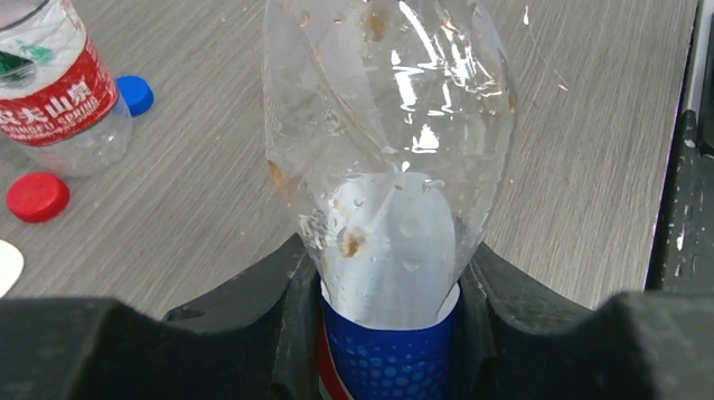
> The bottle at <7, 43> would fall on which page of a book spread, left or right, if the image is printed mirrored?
right
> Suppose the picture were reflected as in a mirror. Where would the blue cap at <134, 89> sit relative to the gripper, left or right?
right
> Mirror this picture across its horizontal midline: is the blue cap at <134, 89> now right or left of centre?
left
